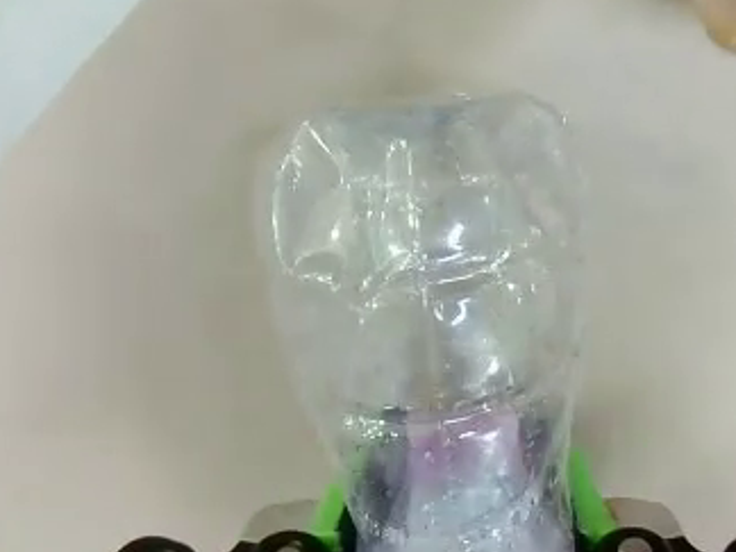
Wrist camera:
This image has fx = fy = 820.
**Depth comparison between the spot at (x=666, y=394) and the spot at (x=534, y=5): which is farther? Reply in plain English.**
Comparing the spot at (x=534, y=5) and the spot at (x=666, y=394), the more distant object is the spot at (x=666, y=394).

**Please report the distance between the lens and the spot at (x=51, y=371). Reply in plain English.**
The range from the camera to the spot at (x=51, y=371) is 169 mm.

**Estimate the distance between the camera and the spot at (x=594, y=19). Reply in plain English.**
Seen from the camera, the spot at (x=594, y=19) lies at a depth of 141 mm.

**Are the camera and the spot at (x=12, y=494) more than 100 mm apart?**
Yes.

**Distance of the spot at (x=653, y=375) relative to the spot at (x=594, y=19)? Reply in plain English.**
The straight-line distance between the spot at (x=594, y=19) and the spot at (x=653, y=375) is 73 mm.

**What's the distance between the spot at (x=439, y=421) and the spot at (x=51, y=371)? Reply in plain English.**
A string stretched from the spot at (x=439, y=421) to the spot at (x=51, y=371) would measure 99 mm.

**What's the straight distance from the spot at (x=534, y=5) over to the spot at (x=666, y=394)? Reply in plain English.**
The straight-line distance between the spot at (x=534, y=5) and the spot at (x=666, y=394) is 83 mm.

